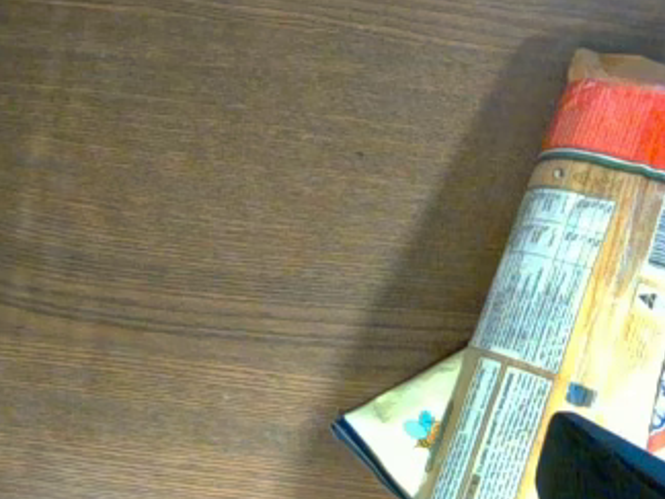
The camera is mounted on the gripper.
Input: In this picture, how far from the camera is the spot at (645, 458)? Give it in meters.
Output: 0.089
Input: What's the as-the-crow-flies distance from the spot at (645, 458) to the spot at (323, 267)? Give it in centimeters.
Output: 26.2
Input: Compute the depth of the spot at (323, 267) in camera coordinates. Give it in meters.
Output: 0.347
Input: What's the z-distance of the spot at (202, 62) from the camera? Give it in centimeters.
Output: 33.7
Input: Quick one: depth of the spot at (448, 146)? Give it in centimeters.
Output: 36.0
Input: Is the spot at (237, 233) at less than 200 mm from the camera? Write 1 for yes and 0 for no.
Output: 0
